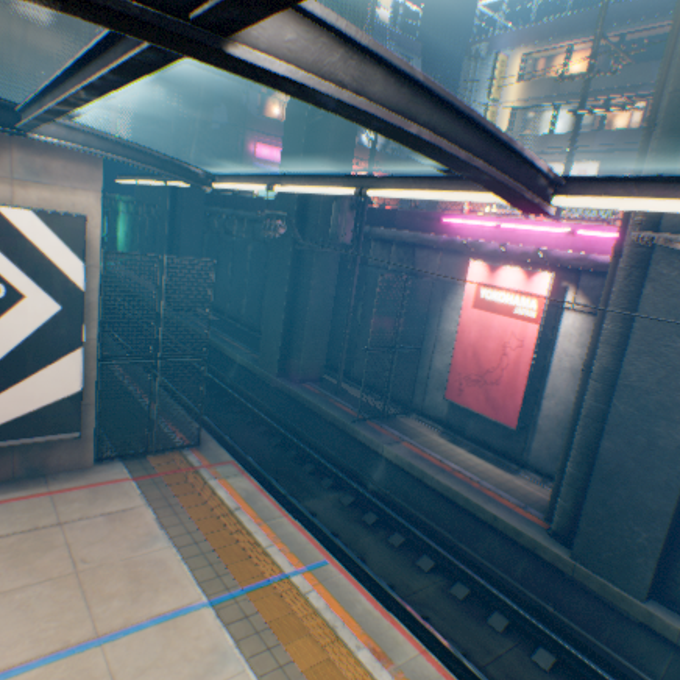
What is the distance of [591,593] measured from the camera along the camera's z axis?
10.0 meters

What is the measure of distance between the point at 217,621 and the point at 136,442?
257 inches

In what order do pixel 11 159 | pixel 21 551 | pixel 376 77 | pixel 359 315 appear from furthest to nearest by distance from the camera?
pixel 359 315 → pixel 11 159 → pixel 21 551 → pixel 376 77

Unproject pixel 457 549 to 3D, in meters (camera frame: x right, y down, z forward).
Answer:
(2.94, 5.21, 12.24)

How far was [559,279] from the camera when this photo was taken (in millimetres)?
13289

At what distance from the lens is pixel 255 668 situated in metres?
6.80

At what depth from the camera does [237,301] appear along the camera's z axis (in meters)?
28.5

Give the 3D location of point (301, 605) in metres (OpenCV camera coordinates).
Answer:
(-0.61, 4.32, 8.04)

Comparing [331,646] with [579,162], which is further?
[579,162]

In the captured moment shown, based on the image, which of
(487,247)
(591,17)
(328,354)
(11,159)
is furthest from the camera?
(591,17)

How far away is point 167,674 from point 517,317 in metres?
11.2

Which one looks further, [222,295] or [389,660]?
[222,295]

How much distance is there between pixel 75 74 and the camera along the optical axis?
15.2 feet

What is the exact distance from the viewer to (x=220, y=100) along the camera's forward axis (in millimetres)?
34162

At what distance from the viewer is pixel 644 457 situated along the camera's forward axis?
9.21 metres

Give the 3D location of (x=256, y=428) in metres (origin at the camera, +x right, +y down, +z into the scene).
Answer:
(-2.95, 3.16, 17.83)

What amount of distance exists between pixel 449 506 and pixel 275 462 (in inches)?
218

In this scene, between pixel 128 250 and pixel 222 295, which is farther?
pixel 128 250

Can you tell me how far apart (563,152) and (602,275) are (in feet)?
59.0

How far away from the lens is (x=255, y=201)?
2735 centimetres

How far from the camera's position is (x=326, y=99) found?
2.76m

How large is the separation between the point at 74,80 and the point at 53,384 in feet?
21.8

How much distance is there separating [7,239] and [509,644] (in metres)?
11.7
